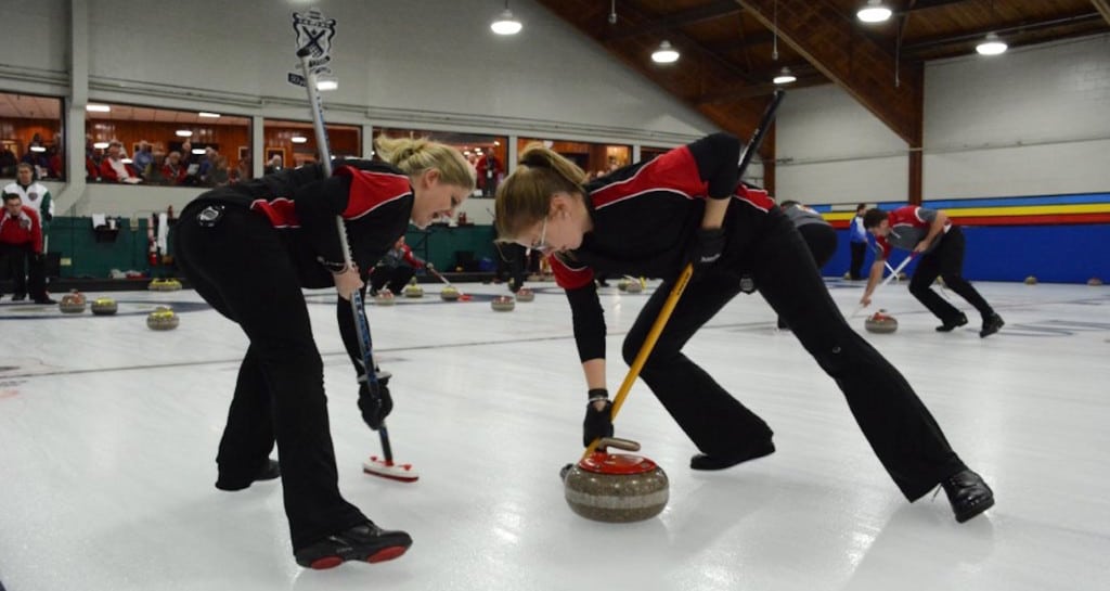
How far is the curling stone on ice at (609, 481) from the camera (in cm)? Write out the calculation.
Edges: (561, 481), (669, 481)
Real size ≈ 26.9 cm
Apparent size = 669 - 561 = 108 px
Focal length ≈ 920 px
Depth = focal length × real size / apparent size = 920 × 26.9 / 108 = 229.1 cm
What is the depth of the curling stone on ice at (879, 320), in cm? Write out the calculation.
Edges: (864, 321), (897, 321)
Real size ≈ 26.6 cm
Apparent size = 897 - 864 = 33 px
Depth = focal length × real size / apparent size = 920 × 26.6 / 33 = 741.6 cm
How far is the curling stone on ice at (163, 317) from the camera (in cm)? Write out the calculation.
Edges: (146, 319), (179, 319)
Real size ≈ 26.3 cm
Apparent size = 179 - 146 = 33 px
Depth = focal length × real size / apparent size = 920 × 26.3 / 33 = 733.2 cm
